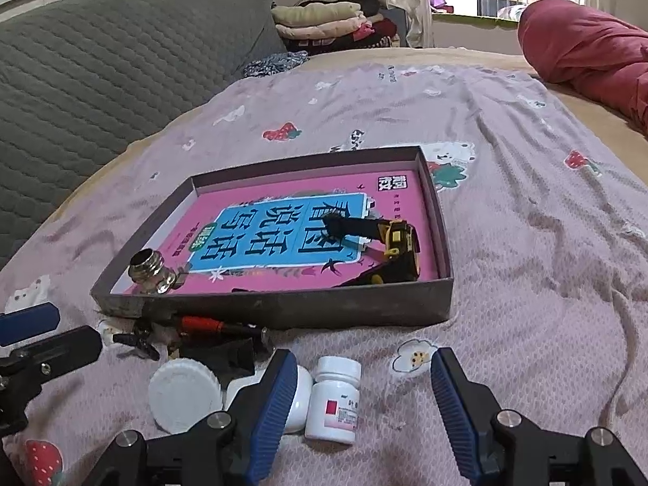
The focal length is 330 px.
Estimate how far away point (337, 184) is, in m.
0.360
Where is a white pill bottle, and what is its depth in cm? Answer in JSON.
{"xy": [332, 412], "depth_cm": 15.6}
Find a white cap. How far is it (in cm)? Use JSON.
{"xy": [184, 390], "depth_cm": 16.5}
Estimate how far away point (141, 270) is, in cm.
23.3
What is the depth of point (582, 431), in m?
0.140
